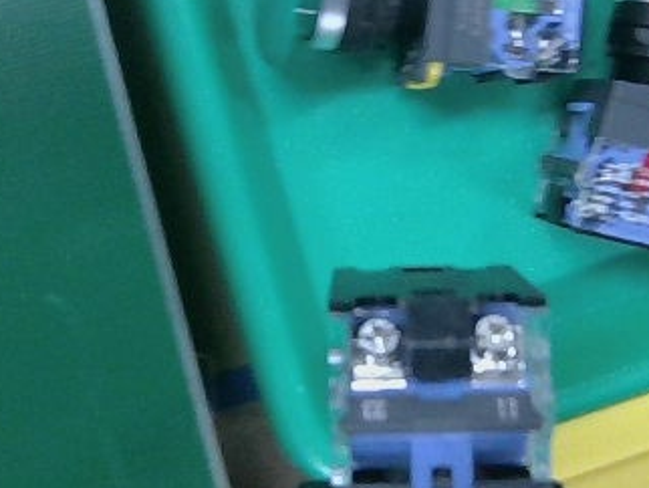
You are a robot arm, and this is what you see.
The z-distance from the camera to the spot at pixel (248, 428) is 253 mm.
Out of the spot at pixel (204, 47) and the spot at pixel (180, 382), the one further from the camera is the spot at pixel (204, 47).
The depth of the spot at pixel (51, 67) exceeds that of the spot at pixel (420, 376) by 42 mm.
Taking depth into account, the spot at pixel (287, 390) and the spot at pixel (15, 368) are 73 mm apart.
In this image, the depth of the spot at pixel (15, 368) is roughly 173 mm.
